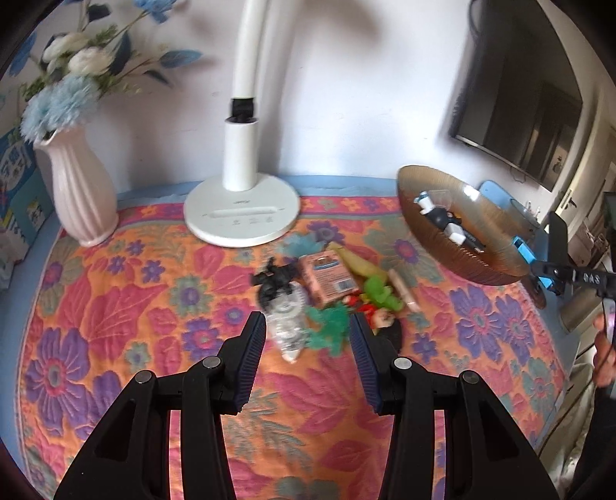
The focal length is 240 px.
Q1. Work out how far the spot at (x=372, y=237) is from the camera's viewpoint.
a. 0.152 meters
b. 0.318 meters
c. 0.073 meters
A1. b. 0.318 meters

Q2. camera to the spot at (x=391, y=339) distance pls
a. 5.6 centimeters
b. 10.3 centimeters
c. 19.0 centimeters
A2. c. 19.0 centimeters

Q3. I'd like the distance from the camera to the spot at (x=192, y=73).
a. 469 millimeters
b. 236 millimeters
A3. b. 236 millimeters

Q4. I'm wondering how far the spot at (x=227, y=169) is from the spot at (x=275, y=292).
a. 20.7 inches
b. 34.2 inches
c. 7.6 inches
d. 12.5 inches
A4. c. 7.6 inches

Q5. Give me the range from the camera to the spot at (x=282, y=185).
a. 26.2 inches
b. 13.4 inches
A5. b. 13.4 inches

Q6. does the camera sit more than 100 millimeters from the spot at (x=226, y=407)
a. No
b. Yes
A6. a. No

